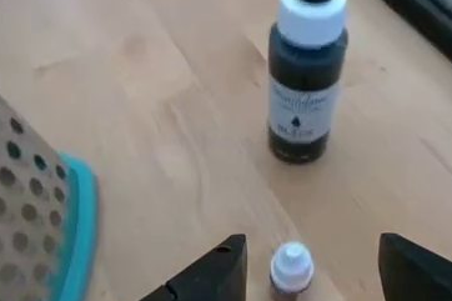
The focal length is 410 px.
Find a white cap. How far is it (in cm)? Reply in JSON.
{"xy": [291, 261], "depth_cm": 15.3}
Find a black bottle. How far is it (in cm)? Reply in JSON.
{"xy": [309, 39], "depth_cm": 16.0}
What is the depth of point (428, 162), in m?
0.229
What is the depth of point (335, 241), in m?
0.205
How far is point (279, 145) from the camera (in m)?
0.218
